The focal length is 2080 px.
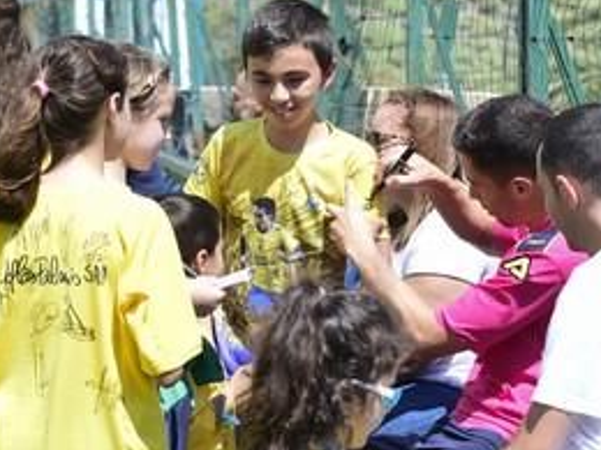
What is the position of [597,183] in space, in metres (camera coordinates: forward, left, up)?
(4.29, -0.62, 0.09)

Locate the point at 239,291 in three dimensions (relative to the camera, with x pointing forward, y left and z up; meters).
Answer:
(5.82, 0.17, -0.19)

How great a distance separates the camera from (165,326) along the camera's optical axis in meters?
4.22

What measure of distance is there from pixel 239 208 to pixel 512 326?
50.7 inches

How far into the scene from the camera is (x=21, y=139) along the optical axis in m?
4.27

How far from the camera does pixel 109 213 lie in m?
4.25

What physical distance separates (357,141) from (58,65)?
1701 mm

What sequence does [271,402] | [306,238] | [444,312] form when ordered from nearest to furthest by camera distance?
[271,402], [444,312], [306,238]

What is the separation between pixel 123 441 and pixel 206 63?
9760 millimetres

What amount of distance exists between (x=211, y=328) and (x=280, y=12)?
0.87 m

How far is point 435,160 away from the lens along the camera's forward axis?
5722 mm

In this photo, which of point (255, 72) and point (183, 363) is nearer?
point (183, 363)

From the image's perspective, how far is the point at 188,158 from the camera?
40.2 ft

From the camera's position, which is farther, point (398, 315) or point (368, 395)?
point (398, 315)

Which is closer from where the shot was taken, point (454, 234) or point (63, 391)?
point (63, 391)

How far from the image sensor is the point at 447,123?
18.8ft

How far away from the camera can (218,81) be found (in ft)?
42.7

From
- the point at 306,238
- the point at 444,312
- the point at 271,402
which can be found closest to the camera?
the point at 271,402

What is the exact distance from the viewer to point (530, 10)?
18.9 ft

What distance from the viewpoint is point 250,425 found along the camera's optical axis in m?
4.04

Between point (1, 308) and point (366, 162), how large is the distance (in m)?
1.61

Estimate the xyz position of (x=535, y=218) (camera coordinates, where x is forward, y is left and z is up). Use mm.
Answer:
(4899, -554, 17)

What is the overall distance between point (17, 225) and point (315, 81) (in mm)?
1431
